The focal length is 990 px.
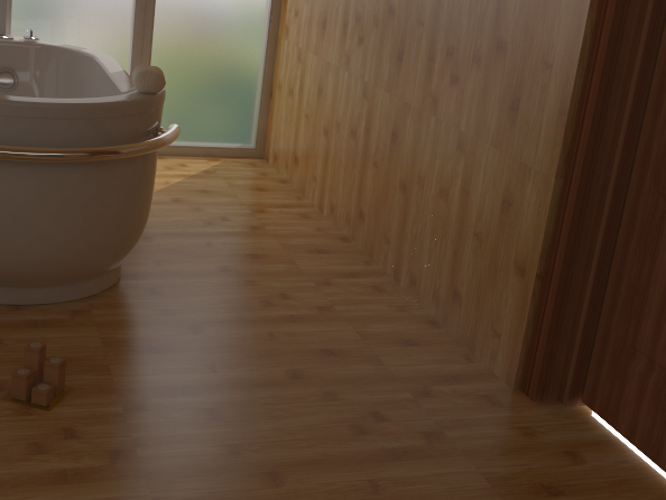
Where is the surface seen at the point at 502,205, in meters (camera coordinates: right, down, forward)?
(0.52, -0.14, 3.07)

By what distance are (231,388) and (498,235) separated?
95 cm

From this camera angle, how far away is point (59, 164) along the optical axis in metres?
2.84

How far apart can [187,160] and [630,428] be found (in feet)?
9.45

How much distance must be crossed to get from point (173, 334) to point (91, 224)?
1.38 ft

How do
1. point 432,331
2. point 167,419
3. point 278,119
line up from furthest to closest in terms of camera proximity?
point 278,119, point 432,331, point 167,419

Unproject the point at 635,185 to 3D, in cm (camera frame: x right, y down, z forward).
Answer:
(81, -18, 274)

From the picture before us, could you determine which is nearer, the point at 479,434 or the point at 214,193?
the point at 479,434

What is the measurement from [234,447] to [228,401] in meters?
0.23

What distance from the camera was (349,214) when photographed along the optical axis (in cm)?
419

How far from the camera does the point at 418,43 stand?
359 cm

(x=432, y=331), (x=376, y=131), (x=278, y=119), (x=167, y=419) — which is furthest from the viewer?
(x=278, y=119)

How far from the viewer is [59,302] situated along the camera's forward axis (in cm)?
317

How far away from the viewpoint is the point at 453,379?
10.00 feet

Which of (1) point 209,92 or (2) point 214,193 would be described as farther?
(1) point 209,92

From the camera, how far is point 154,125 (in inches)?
122

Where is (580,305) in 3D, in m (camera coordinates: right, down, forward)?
(0.70, 0.16, 2.91)

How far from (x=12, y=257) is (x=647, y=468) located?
187 centimetres

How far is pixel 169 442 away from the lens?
8.13 feet

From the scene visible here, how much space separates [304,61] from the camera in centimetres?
469

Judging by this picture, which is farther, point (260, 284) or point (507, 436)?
point (260, 284)

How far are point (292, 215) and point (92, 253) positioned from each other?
145cm

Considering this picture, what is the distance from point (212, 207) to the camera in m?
4.33
